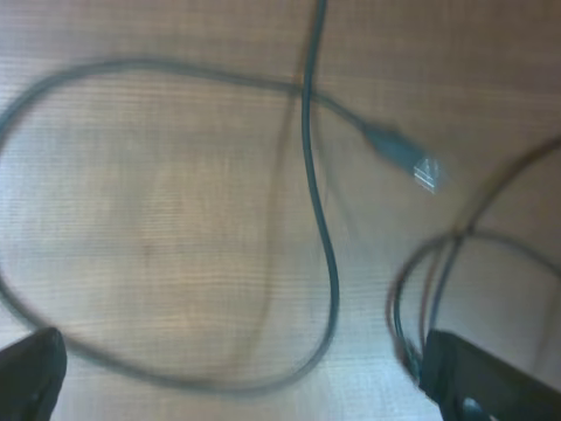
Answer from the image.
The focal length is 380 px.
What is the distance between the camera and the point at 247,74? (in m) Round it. 0.20 meters.
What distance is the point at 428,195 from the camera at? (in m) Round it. 0.24 meters.
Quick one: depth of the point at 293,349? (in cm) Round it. 24 centimeters.
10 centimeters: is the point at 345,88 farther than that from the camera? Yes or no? Yes.
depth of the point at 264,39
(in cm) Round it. 20 centimeters.
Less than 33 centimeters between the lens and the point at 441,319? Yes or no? Yes.
